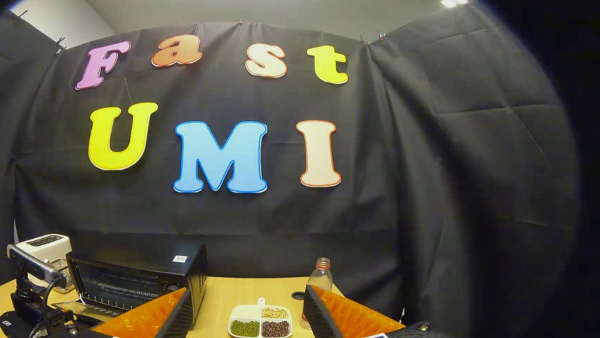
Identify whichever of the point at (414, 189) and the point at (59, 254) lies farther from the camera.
the point at (414, 189)
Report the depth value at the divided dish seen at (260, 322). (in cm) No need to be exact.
39 centimetres
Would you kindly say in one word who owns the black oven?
Unknown
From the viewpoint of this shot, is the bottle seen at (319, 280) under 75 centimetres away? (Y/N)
Y
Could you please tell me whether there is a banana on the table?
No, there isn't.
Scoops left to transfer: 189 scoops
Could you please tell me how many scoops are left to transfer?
There are 189 scoops left to transfer.
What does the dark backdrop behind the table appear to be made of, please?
Black fabric
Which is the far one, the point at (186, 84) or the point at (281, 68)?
the point at (281, 68)
